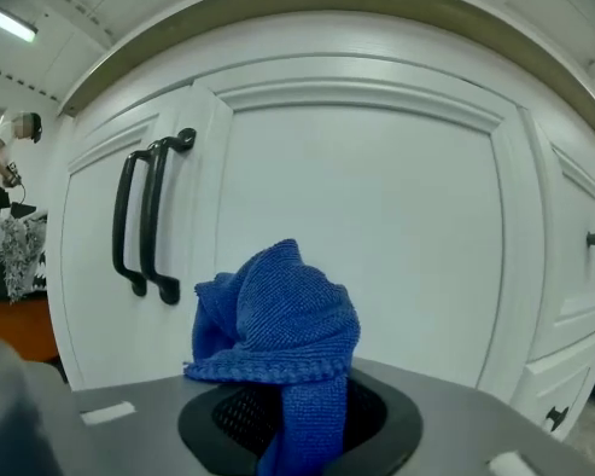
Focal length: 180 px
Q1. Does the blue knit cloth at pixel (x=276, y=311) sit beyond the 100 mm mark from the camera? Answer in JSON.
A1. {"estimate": false}

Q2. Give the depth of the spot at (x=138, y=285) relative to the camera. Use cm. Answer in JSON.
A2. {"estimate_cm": 10.8}

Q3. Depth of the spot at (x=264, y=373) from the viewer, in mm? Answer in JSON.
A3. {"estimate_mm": 58}

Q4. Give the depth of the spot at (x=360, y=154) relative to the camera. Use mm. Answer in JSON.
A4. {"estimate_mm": 98}

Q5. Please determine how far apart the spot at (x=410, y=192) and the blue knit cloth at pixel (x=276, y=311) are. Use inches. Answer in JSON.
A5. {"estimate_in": 3.7}

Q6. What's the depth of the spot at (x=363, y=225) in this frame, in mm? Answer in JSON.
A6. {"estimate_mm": 94}

